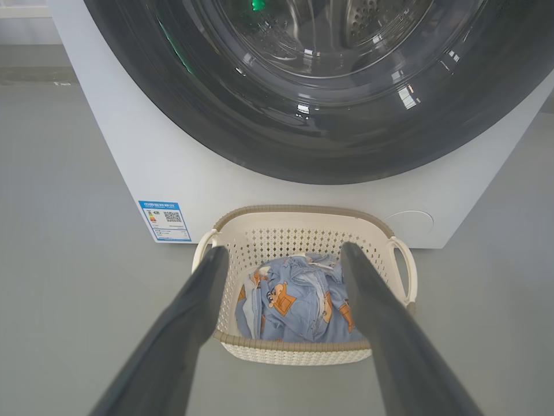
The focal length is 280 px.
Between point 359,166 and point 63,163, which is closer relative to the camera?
point 359,166

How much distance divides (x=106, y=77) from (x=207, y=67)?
121 mm

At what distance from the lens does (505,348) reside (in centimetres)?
44.5

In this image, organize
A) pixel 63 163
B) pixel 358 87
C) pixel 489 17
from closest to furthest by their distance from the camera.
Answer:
1. pixel 489 17
2. pixel 358 87
3. pixel 63 163

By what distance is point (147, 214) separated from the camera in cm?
49.5

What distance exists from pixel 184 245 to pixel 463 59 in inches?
21.15

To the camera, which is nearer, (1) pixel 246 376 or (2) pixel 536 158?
(1) pixel 246 376

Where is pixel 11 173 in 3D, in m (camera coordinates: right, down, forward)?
(-0.675, -0.087, 0.727)

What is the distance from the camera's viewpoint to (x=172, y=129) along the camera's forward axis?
37.1 cm

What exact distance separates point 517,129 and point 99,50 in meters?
0.519

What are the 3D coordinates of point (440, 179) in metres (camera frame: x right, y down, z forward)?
(0.251, -0.042, 0.426)

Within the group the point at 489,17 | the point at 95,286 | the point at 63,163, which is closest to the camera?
the point at 489,17

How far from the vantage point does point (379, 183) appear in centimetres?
43.3

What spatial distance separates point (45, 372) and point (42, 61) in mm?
1082

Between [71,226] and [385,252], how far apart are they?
62.9cm

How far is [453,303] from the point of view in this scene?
1.645 ft

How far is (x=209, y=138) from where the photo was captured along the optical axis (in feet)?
1.124

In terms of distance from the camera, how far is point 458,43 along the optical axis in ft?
0.938

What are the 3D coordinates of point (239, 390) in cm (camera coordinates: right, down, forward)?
(-5.4, 26.1, 41.0)

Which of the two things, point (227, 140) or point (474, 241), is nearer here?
point (227, 140)

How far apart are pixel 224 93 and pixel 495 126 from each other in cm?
34.9

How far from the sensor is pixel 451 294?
0.513 metres

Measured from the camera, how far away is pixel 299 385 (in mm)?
413
